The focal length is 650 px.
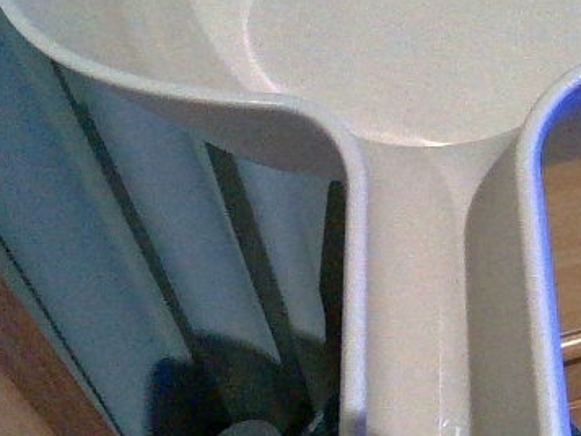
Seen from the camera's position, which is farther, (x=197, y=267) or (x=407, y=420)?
(x=197, y=267)

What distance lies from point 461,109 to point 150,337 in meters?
0.865

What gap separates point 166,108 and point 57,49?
0.023 m

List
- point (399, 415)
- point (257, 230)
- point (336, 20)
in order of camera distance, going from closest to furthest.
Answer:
point (399, 415)
point (336, 20)
point (257, 230)

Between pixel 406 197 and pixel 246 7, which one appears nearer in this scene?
pixel 406 197

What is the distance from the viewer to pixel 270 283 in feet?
3.000

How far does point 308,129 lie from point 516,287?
0.132ft

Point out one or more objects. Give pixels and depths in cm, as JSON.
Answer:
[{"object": "beige dustpan", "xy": [479, 26], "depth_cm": 17.9}]

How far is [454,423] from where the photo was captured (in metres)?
0.092

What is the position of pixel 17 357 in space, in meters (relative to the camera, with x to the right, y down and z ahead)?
(-0.169, 0.088, 0.424)

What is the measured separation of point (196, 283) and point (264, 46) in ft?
2.317

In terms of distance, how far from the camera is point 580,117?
0.322ft

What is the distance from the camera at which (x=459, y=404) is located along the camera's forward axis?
0.306ft

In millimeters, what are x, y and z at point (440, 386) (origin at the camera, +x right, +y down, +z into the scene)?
(22, 25, 94)

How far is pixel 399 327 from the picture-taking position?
9.6 centimetres

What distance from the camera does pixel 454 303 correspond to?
102mm

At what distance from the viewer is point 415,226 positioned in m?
0.107

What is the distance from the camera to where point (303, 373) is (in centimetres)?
98.3
